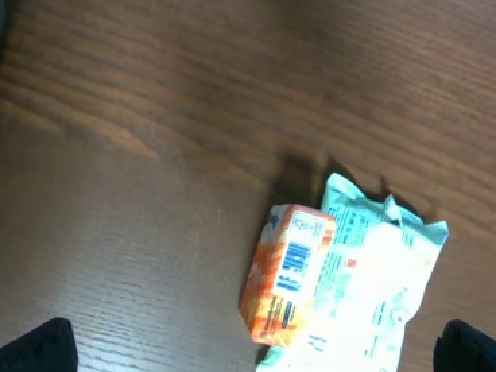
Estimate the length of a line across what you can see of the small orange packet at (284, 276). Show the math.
Actual size ≈ 7.5 cm
Opposite edges: (265, 343), (305, 206)
Size in the image = √((305 - 265)² + (343 - 206)²) = 143 px
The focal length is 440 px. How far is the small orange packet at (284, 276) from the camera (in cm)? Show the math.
Distance = focal length · actual size / size in the image = 440 · 7.5 / 143 = 23.1 cm
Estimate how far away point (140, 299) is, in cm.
27.0
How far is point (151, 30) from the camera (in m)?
0.279
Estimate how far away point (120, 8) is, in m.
0.277
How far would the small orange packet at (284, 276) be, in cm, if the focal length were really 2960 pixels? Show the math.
Distance = focal length · actual size / size in the image = 2960 · 7.5 / 143 = 155.2 cm
